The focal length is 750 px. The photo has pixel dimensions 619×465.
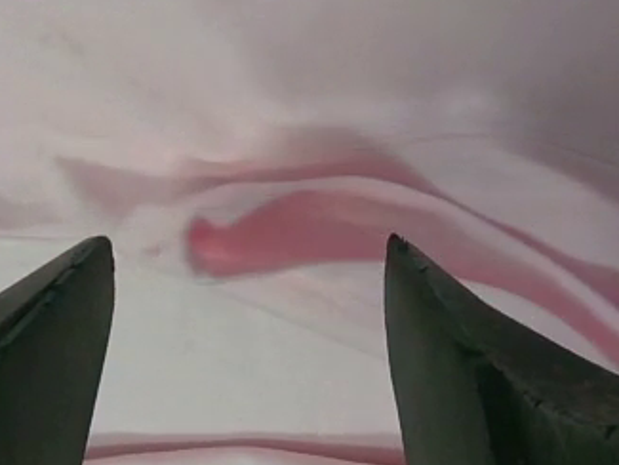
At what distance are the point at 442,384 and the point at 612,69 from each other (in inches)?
3.88

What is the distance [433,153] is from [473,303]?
0.276 feet

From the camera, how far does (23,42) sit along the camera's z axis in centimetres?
21.1

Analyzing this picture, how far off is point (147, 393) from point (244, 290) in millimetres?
66

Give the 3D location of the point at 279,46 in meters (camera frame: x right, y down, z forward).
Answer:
(-0.008, -0.047, 0.185)

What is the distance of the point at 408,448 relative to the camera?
123 millimetres

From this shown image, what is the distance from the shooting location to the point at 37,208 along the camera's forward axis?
0.793 ft

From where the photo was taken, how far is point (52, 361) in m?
0.108

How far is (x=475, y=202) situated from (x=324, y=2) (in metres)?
0.062

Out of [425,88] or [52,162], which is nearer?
[425,88]

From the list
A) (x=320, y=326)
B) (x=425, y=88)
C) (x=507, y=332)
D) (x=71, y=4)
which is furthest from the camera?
(x=320, y=326)

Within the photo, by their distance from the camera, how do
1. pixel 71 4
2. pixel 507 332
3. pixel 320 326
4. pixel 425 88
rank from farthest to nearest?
pixel 320 326 → pixel 71 4 → pixel 425 88 → pixel 507 332

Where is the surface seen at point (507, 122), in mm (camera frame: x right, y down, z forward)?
(46, -26, 176)

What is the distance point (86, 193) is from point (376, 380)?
0.345ft

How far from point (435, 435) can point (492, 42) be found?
3.91 inches

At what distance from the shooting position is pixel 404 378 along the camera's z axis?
12.4 centimetres

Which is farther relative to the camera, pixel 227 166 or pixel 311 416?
pixel 311 416

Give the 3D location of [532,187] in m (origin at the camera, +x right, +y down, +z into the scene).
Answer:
(0.053, -0.011, 0.182)

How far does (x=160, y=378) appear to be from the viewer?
0.854 ft

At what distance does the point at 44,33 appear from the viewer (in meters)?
0.207

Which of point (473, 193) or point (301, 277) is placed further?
point (301, 277)

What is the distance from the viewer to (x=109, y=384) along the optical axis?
0.891 ft

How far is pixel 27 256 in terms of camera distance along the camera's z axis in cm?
25.4
